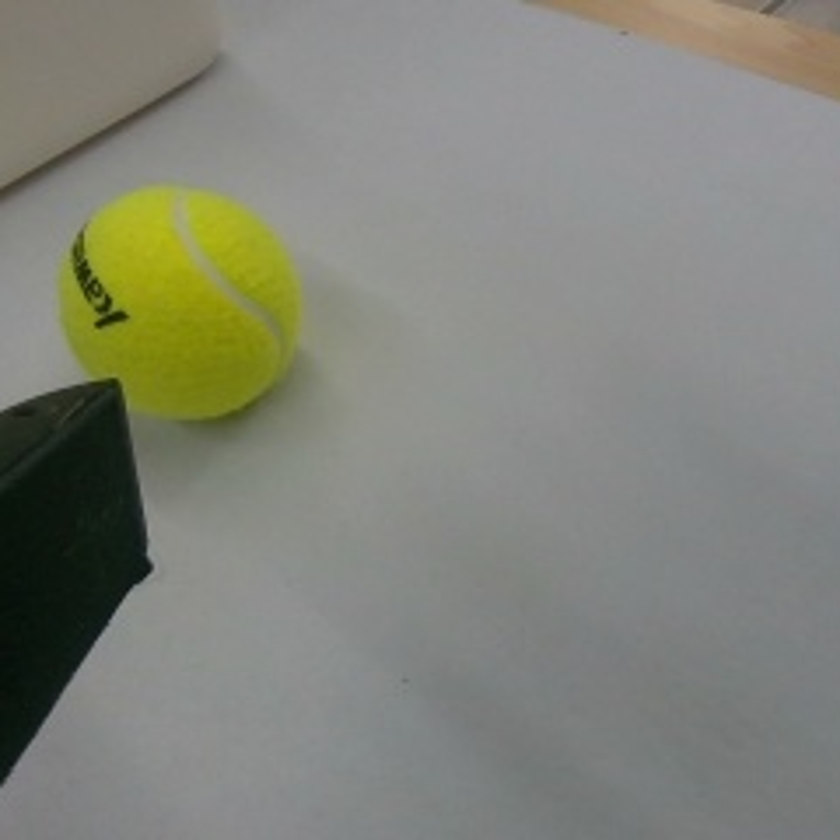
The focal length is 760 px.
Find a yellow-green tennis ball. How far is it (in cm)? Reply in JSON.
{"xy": [180, 288], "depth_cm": 19.1}
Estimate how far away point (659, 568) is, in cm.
20.0
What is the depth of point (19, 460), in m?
0.070
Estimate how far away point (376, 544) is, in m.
0.209
